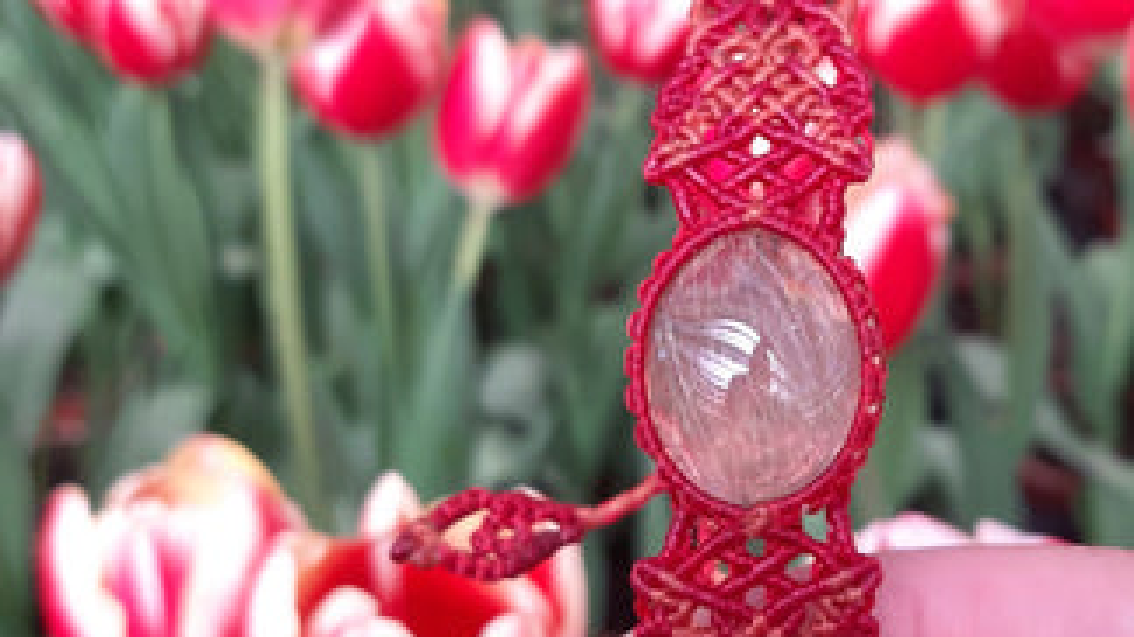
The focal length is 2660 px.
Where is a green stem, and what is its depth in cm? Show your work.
Position in the image: (285, 281)
Edge pixels: (264, 54), (316, 523)
Size in the image = sqrt((316 - 264)**2 + (523 - 54)**2) = 472 px
Real size ~ 12.0 cm
Distance from the camera = focal length * real size / size in the image = 2660 * 12.0 / 472 = 67.6 cm
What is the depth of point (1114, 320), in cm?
86.8
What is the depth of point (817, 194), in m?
0.386
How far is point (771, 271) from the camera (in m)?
0.384
